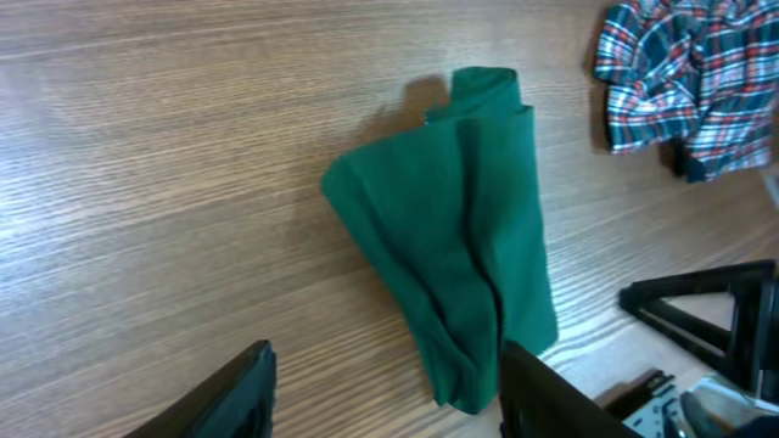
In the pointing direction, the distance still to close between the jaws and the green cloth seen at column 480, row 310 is 17.3 cm.
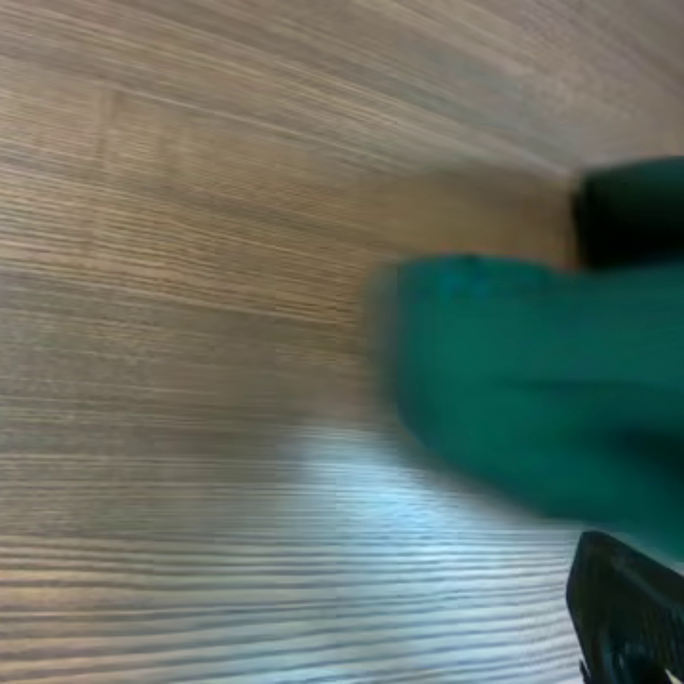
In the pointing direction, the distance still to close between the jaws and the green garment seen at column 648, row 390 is 16.2 cm.
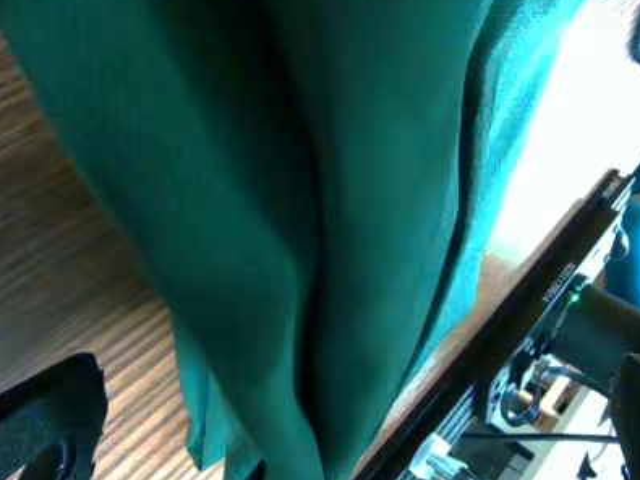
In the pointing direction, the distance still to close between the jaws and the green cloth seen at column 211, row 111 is 2.7 cm.
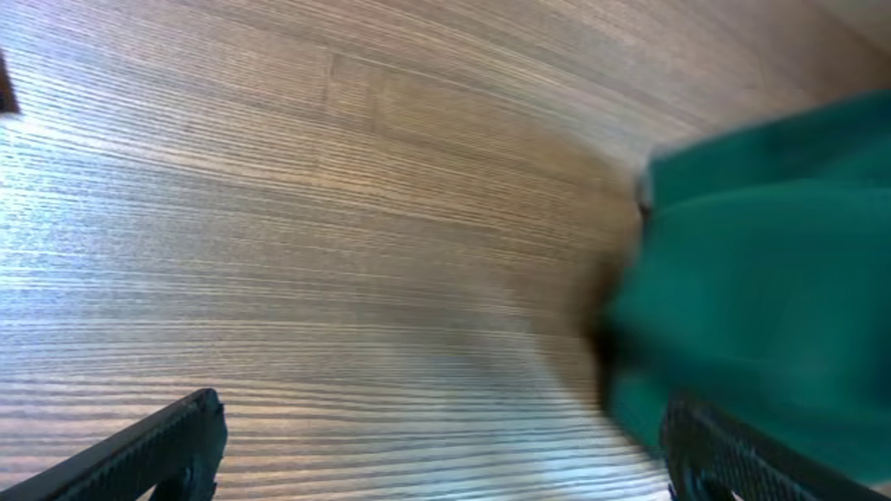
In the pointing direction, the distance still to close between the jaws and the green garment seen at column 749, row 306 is 14.7 cm.
